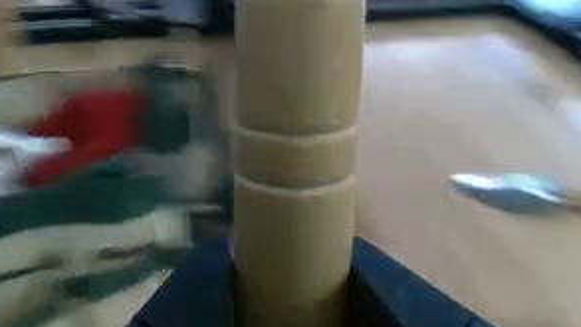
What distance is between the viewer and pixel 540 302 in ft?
1.394

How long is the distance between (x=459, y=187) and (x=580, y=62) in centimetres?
30.9

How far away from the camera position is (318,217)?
0.289 ft

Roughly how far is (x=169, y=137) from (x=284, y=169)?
0.778 feet

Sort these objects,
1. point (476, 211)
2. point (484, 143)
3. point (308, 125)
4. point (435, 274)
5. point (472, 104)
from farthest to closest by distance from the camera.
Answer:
1. point (472, 104)
2. point (484, 143)
3. point (476, 211)
4. point (435, 274)
5. point (308, 125)

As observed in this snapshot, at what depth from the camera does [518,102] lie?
0.653 metres

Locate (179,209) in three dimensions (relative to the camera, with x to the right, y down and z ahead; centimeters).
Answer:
(-5.0, 2.0, 28.6)

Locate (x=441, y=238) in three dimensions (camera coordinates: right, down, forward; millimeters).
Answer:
(106, 53, 471)

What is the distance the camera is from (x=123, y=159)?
30.3cm

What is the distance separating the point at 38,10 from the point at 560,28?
1.999 ft

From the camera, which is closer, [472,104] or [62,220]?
[62,220]

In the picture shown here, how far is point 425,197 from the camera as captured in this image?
511mm

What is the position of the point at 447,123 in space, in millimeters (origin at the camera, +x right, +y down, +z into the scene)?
(142, -37, 608)

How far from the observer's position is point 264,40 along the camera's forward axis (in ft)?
0.271

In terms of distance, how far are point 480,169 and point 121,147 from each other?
0.336m

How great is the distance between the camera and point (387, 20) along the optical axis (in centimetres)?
81.6

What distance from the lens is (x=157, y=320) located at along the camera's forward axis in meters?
0.074

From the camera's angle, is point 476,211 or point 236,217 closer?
point 236,217

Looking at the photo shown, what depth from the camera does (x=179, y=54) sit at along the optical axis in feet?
2.288

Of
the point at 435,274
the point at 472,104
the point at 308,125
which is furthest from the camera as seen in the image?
the point at 472,104

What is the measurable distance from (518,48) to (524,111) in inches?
6.16

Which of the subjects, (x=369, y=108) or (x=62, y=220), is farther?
(x=369, y=108)

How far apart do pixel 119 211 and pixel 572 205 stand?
0.372 meters
